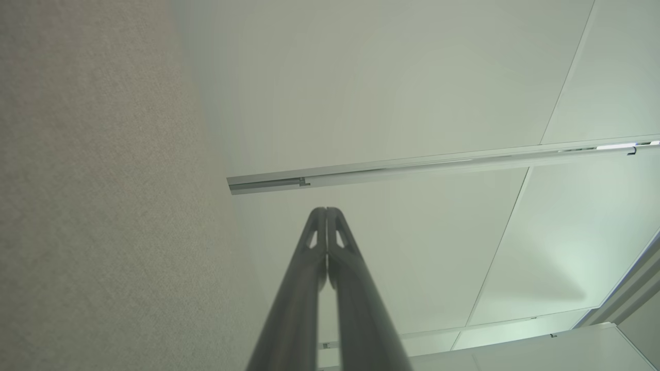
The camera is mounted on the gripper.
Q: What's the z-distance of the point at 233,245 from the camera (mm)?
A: Estimated at 396 mm.
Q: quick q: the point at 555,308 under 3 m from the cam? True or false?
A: true
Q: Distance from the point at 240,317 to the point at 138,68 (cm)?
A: 35 cm
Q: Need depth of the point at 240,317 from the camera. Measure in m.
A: Somewhere near 0.38 m.
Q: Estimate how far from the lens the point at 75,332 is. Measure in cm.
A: Roughly 14 cm.
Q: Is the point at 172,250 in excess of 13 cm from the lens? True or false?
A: true
